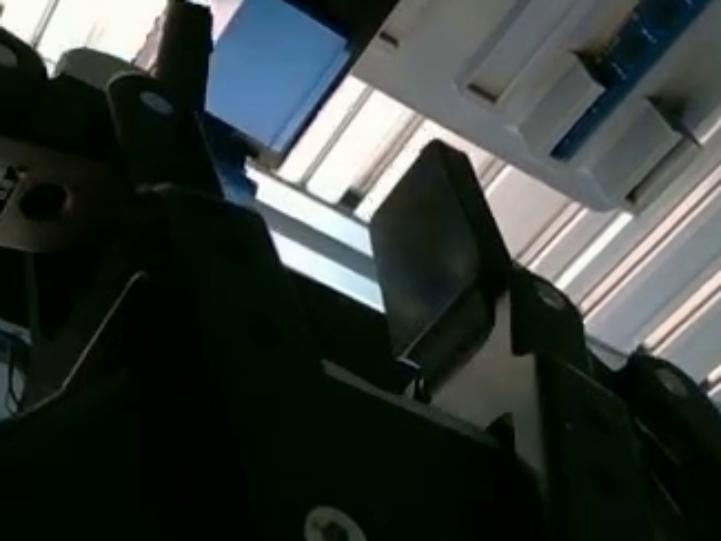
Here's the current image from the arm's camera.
**What is the depth value of point 336,462? Reply in plain English.**
Depth: 0.072 m.

**what depth is point 127,295 at
Reply in plain English.**
0.088 m, roughly.

**Tell me the distance from the camera to point 302,409. Reply in plain English.**
Its depth is about 0.074 m.

**Judging by depth only, is point 32,41 nearer to the viewer than point 293,338? (yes/no)**
no

**How far away does point 391,29 sit from the point where this was shot? Reply in plain English.**
It's roughly 0.300 m from the lens.

**Need depth of point 9,45 from the camera. Reply in plain English.**
Depth: 0.101 m.

**how far point 336,462 from point 32,41
Reply in plain English.**
roughly 0.282 m

